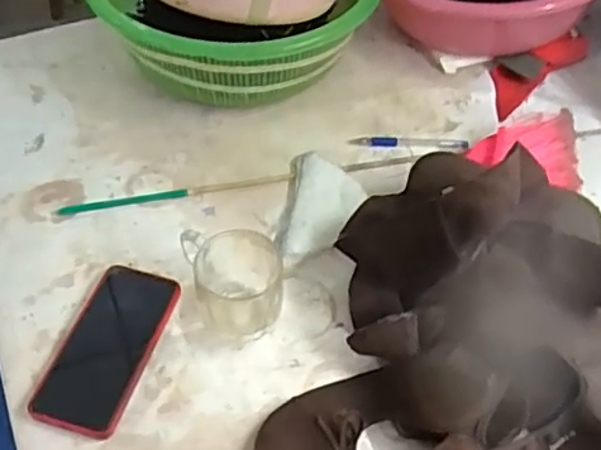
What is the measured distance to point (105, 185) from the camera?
2.455 ft

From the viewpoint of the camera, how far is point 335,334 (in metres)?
0.65

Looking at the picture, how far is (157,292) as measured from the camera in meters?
0.66

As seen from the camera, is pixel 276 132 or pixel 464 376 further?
pixel 276 132

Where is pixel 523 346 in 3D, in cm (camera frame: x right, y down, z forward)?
(18.0, 9.9, 56.8)

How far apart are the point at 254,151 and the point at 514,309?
0.34m

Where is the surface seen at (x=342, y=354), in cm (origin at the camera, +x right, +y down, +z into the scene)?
(3.8, 11.6, 63.3)

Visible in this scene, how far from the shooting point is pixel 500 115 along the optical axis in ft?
2.74

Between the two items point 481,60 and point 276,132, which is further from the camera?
point 481,60

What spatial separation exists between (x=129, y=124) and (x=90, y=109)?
52mm

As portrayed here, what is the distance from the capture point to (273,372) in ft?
2.04

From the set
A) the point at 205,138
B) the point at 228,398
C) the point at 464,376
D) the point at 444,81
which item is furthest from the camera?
the point at 444,81

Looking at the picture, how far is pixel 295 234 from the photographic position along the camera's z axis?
2.332 ft

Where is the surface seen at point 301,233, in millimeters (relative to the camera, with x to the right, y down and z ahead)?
(1, 8, 711)

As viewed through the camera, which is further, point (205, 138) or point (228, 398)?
point (205, 138)

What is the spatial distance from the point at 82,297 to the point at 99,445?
14.8 centimetres

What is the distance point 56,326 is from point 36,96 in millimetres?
318

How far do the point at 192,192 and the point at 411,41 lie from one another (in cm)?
37.3

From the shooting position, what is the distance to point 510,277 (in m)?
0.58

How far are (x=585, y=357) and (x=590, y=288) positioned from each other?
5.5cm

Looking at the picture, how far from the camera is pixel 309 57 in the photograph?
76.1cm

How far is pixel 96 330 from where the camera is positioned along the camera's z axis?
63.8 cm

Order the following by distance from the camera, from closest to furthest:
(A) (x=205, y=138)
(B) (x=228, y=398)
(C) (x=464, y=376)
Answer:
(C) (x=464, y=376)
(B) (x=228, y=398)
(A) (x=205, y=138)
